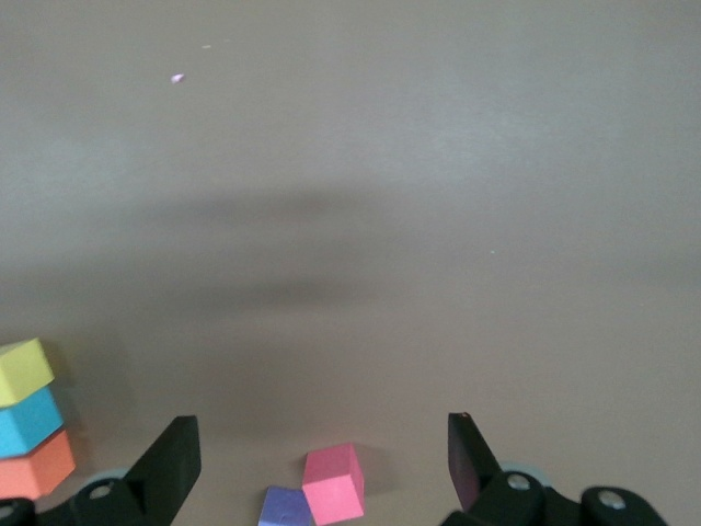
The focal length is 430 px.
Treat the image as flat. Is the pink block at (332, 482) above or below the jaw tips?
below
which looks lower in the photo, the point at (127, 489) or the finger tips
the point at (127, 489)
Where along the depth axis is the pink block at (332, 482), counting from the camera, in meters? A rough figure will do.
0.48 m
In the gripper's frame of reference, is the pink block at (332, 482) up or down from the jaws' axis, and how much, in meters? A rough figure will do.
down 0.23 m
